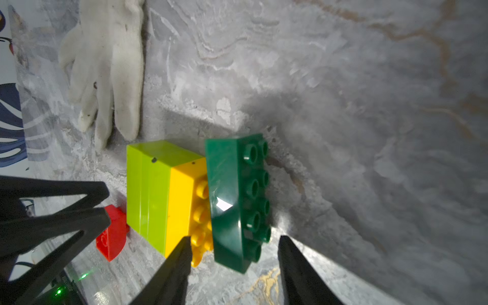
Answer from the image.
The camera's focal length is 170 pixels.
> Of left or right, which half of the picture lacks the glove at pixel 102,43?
Right.
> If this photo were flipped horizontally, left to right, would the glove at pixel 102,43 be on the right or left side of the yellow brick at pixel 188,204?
Right.
